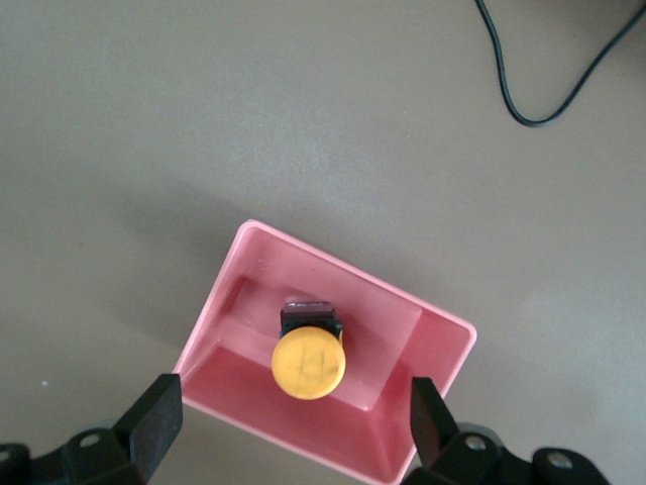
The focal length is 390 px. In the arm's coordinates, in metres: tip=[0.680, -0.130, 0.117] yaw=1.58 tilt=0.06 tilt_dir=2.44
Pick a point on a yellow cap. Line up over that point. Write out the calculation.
Yellow cap: at (308, 366)
Going straight down, the gripper lands at: (300, 354)
Error right in the image ≈ 0.004 m
Error up in the image ≈ -0.007 m
Image right, in the arm's axes = (cos(yaw), sin(yaw)) = (cos(1.58), sin(1.58)) = (-0.009, 1.000)
Image up, in the arm's axes = (-sin(yaw), cos(yaw)) = (-1.000, -0.009)
Move = error right · image right + error up · image up = 0.004 · (-0.009, 1.000) + (-0.007) · (-1.000, -0.009) = (0.007, 0.004) m
New position = tip + move = (0.680, -0.130) + (0.007, 0.004) = (0.687, -0.126) m
Length of the move = √(0.007² + 0.004²) = 0.008 m
Already lined up (within 0.02 m)? 0.008 < 0.02, so yes
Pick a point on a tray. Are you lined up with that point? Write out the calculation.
Tray: at (435, 343)
Going straight down, the gripper lands at: (300, 354)
Error right in the image ≈ 0.086 m
Error up in the image ≈ -0.011 m (as if seen from straight overhead; perspective puts the point's pixel above the landing spot)
Image right, in the arm's axes = (cos(yaw), sin(yaw)) = (cos(1.58), sin(1.58)) = (-0.009, 1.000)
Image up, in the arm's axes = (-sin(yaw), cos(yaw)) = (-1.000, -0.009)
Move = error right · image right + error up · image up = 0.086 · (-0.009, 1.000) + (-0.011) · (-1.000, -0.009) = (0.010, 0.086) m
New position = tip + move = (0.680, -0.130) + (0.010, 0.086) = (0.690, -0.044) m
Length of the move = √(0.010² + 0.086²) = 0.087 m
Lined up (within 0.02 m)? 0.087 ≥ 0.02, so no
